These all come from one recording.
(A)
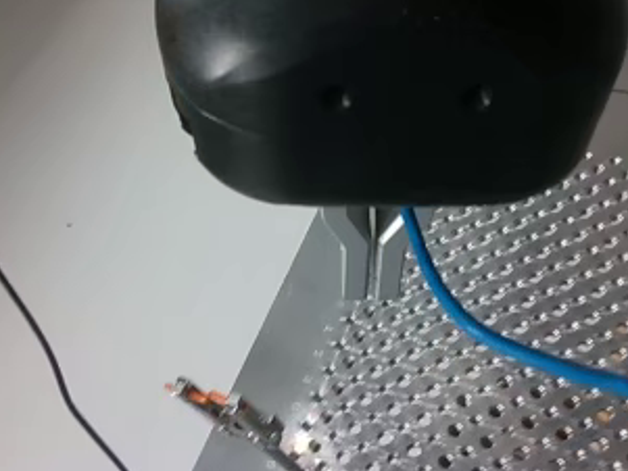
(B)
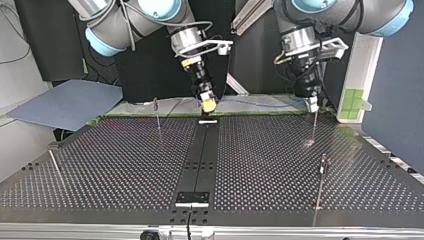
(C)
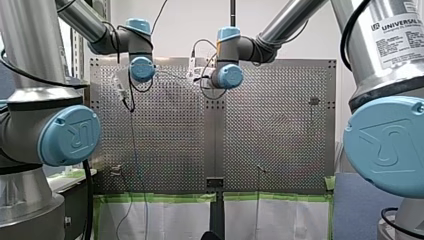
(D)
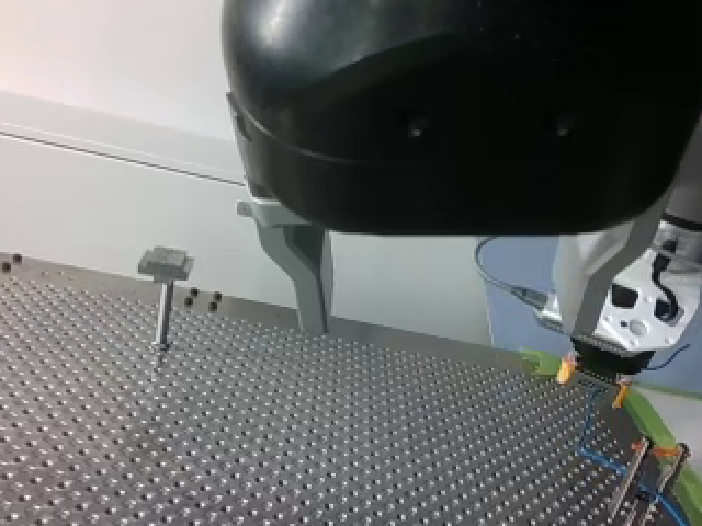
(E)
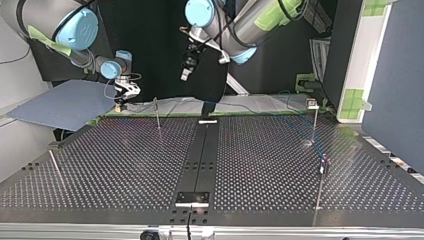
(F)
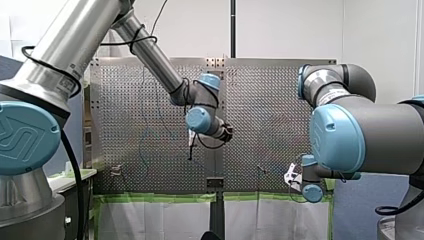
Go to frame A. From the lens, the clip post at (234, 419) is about 0.9 ft away.
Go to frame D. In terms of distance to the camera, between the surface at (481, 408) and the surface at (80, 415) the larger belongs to the surface at (481, 408).
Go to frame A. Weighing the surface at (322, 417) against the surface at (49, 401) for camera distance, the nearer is the surface at (322, 417).
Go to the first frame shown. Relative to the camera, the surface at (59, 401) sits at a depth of 4.0 ft.
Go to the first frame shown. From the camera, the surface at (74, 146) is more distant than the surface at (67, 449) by 1.4 ft.
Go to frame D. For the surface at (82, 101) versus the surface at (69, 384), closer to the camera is the surface at (69, 384).
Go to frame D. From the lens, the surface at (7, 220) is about 4.3 ft away.
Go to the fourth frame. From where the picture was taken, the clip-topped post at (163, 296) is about 2.3 ft away.
